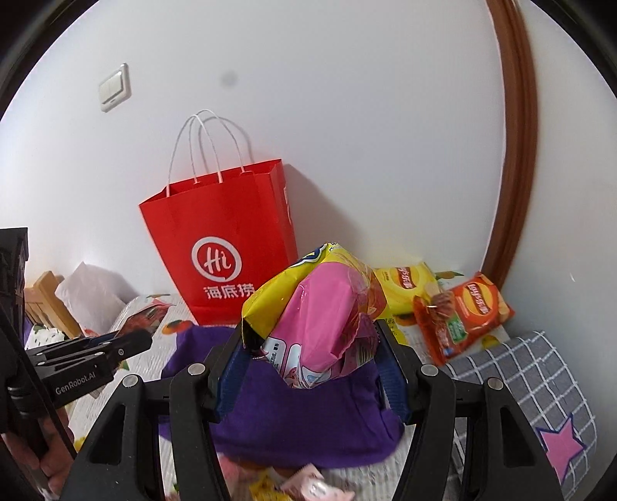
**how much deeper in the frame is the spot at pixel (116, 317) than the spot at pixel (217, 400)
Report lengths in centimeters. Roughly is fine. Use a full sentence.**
From the viewpoint, the spot at pixel (116, 317) is farther than the spot at pixel (217, 400) by approximately 42cm.

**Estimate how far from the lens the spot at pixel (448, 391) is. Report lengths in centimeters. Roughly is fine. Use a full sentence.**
From the viewpoint of this photo, the spot at pixel (448, 391) is 6cm away.

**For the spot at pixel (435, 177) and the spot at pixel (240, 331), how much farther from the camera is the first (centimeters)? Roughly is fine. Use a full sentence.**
The distance from the camera to the spot at pixel (435, 177) minus the distance to the spot at pixel (240, 331) comes out to 29cm.

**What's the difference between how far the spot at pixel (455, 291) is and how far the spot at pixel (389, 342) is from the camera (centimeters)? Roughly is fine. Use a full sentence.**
The range offset of the spot at pixel (455, 291) beyond the spot at pixel (389, 342) is 26cm.

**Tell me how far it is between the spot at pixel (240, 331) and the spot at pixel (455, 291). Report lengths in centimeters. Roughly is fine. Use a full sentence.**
The real-world distance between the spot at pixel (240, 331) and the spot at pixel (455, 291) is approximately 37cm.

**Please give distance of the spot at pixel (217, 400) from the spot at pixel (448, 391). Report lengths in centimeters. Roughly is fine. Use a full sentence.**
The direct distance between the spot at pixel (217, 400) and the spot at pixel (448, 391) works out to 8cm.

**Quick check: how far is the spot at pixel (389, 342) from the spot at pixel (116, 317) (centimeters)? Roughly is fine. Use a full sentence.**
Taking depth into account, the spot at pixel (389, 342) and the spot at pixel (116, 317) are 71cm apart.

